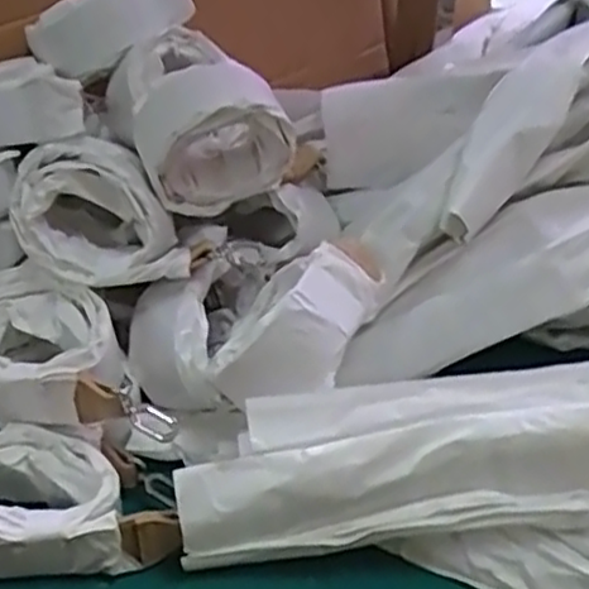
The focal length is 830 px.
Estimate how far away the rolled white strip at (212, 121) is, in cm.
56.3
